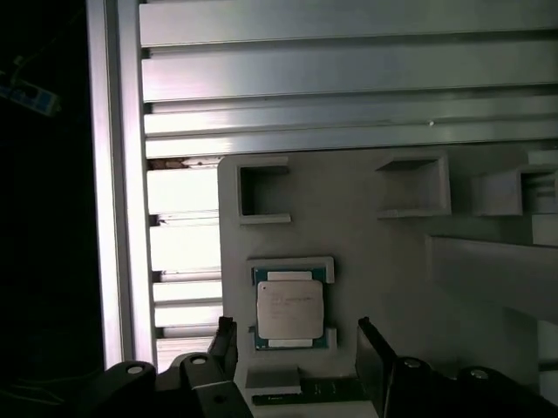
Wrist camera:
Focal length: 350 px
1. Find out if the surface at column 327, row 259 is farther than 4 in from the camera
A) Yes
B) No
A) Yes
2. What distance is the surface at column 445, row 323 from the camera at?
A) 5 in
B) 9 in
B) 9 in
3. From where the camera is, is the surface at column 138, row 296 the more distant one compared to the surface at column 95, row 298?
A) Yes
B) No
B) No
4. Estimate the real-world distance between the surface at column 473, row 43 and the surface at column 105, row 229.
A) 19 in
B) 12 in
C) 7 in
D) 31 in
B) 12 in
5. From the camera, how far is the surface at column 494, row 334?
A) 9 in
B) 6 in
A) 9 in
6. What is the depth value of the surface at column 473, row 43?
A) 17 in
B) 10 in
C) 54 in
D) 30 in
B) 10 in
7. Judge whether the surface at column 105, row 229 lies more than 23 in away from the camera.
A) No
B) Yes
A) No
